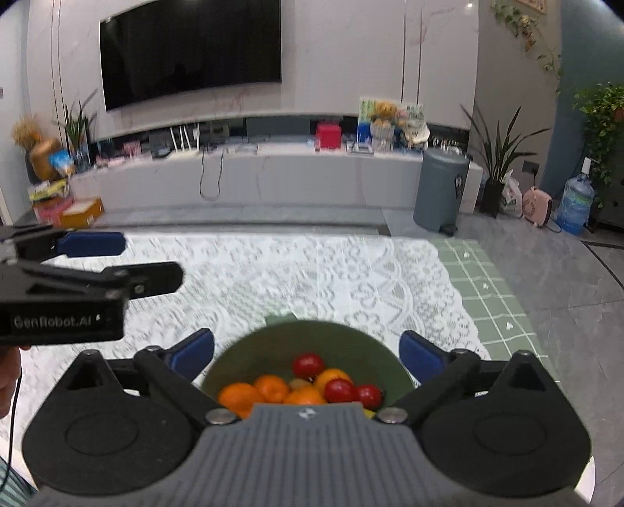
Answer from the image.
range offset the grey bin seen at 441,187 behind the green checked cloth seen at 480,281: 2.7 feet
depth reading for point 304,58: 4.4 feet
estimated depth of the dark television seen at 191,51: 4.1 feet
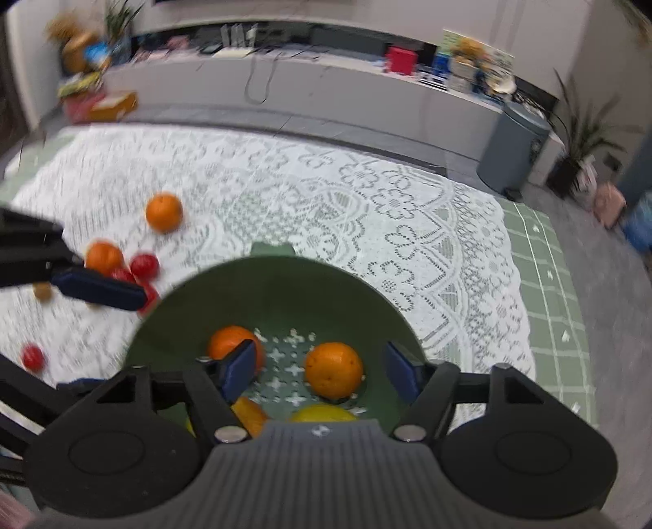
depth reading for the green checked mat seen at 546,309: 1.0 feet
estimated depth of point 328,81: 4.0 feet
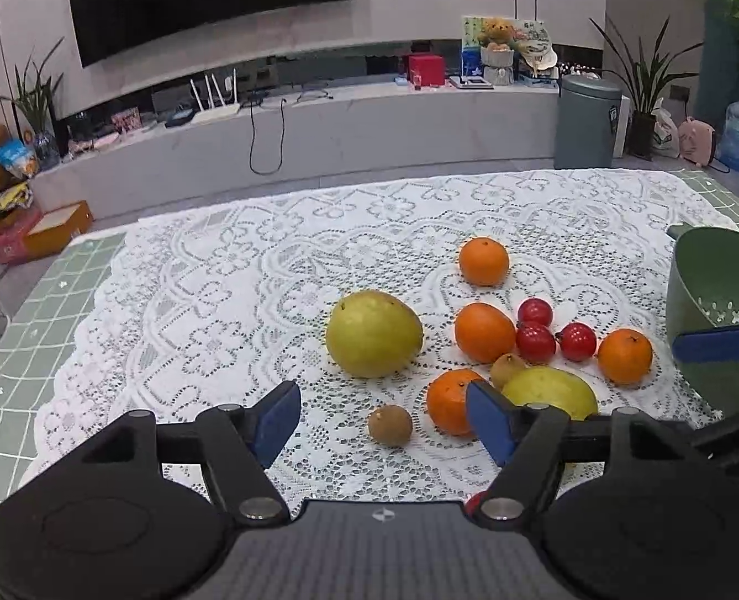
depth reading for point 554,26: 4.7 feet
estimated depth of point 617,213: 1.5 feet
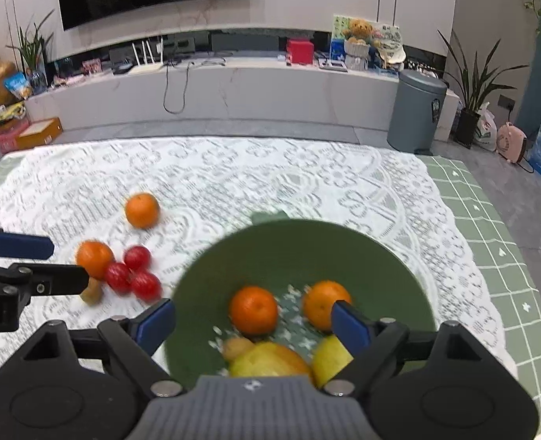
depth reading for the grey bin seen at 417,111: 3.9 feet
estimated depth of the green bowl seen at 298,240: 0.9 feet
